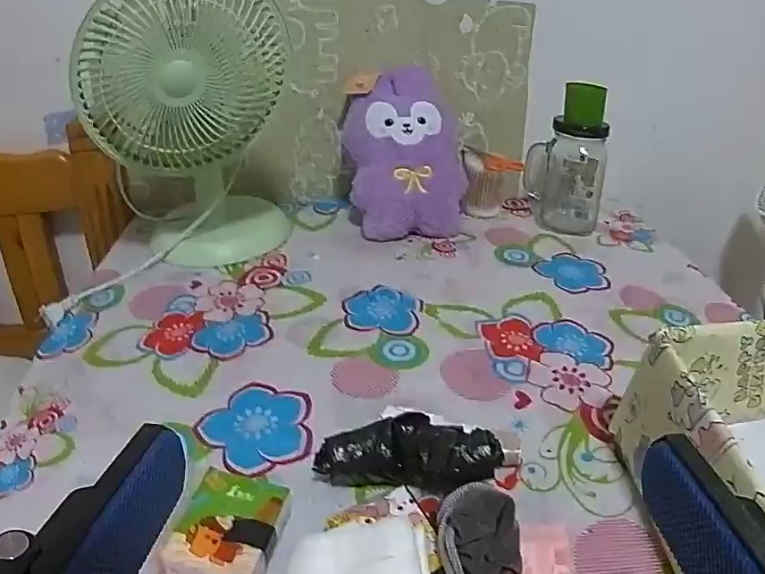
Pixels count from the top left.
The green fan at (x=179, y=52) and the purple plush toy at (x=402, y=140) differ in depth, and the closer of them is the green fan.
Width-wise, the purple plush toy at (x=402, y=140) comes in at 12.9 centimetres.
